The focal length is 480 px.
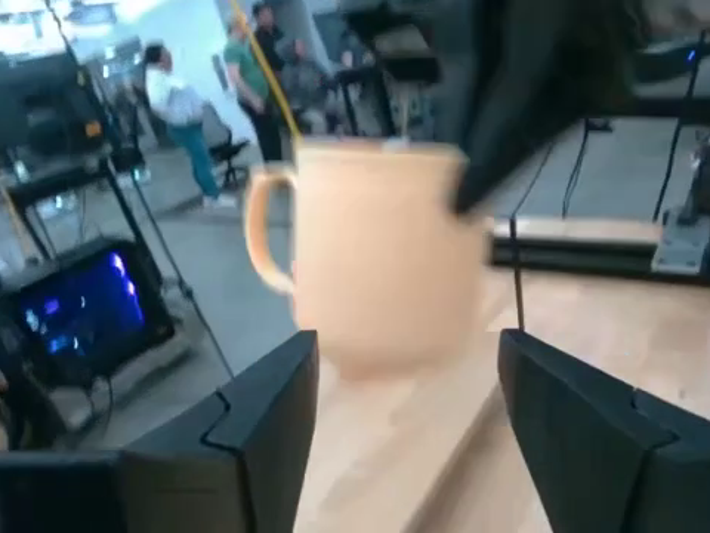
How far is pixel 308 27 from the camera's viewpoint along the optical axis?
4422mm

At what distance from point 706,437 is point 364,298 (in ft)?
0.425

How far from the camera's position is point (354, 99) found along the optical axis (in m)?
4.554

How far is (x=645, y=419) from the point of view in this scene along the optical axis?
0.208 ft

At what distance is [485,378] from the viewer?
1.430 feet

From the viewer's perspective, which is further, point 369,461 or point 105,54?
point 105,54

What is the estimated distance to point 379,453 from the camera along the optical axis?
0.389m

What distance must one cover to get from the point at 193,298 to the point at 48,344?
1.030m

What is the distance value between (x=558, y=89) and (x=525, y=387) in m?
0.112

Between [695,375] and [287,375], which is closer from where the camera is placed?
[287,375]

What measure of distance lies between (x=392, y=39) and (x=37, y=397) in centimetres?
223.4

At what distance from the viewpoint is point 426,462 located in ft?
1.214

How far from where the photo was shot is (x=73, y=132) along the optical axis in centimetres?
247.5

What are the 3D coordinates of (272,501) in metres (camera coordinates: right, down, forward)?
(-0.012, 0.036, 0.072)

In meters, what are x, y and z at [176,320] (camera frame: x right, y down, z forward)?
(-0.873, 0.265, 2.365)

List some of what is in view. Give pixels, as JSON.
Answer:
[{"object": "handle", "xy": [266, 222]}]

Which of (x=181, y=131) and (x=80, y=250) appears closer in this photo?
(x=80, y=250)

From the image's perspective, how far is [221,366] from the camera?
7.223 ft
